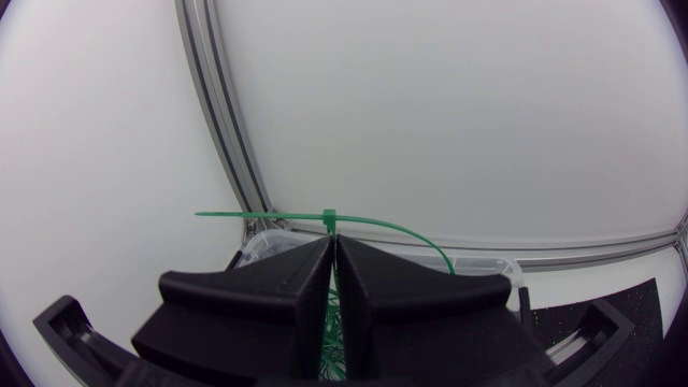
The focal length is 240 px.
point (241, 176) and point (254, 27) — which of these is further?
point (241, 176)

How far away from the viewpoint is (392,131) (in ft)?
1.003

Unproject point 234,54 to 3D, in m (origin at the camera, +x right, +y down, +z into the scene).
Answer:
(-0.142, -0.174, 0.299)

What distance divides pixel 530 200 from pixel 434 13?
11.98 inches

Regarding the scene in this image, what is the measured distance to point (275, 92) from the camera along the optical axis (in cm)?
32.1

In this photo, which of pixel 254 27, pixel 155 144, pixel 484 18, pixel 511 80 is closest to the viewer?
pixel 484 18

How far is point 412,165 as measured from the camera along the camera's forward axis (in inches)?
12.78

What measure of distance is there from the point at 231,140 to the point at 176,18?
8.11 inches

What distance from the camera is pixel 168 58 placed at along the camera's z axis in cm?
23.9

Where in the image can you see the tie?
(371, 221)

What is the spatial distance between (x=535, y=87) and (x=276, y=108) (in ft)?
1.154

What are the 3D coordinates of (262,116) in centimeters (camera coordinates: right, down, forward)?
(-10.7, -8.8, 35.0)

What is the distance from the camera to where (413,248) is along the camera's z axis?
37.1 cm

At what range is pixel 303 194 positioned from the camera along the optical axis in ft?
1.370

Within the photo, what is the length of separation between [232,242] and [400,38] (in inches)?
16.21

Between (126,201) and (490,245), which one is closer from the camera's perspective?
(126,201)

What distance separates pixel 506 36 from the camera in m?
0.187

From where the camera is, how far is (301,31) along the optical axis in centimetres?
26.1
